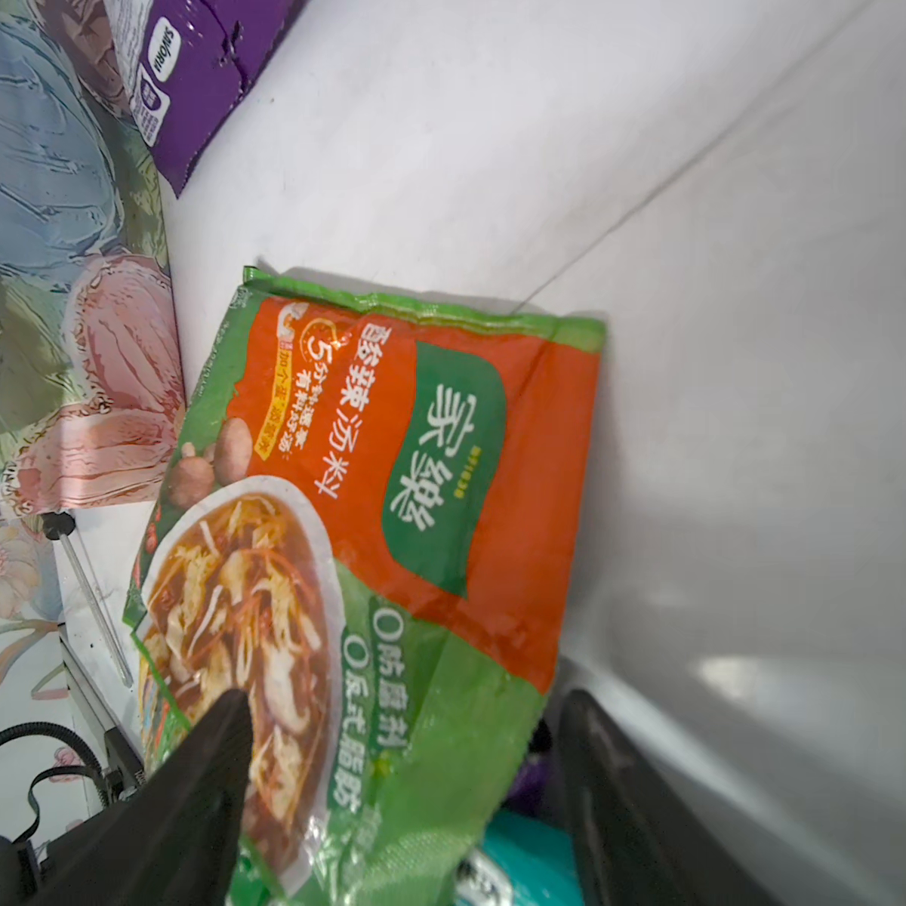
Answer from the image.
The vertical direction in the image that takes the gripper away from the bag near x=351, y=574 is down.
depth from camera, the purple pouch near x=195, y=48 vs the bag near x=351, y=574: farther
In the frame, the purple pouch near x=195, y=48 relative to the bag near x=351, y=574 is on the left.
